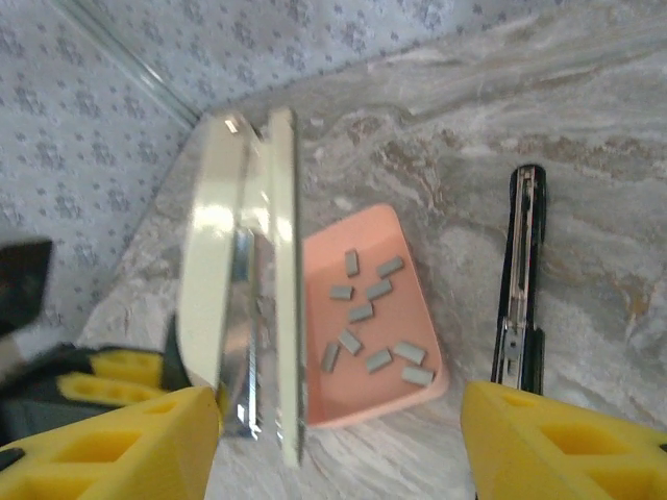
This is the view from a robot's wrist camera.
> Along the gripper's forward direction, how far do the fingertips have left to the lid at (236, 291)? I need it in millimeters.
75
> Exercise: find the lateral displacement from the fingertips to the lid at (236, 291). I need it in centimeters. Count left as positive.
4.1
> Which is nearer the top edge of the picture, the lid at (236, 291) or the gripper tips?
the lid at (236, 291)
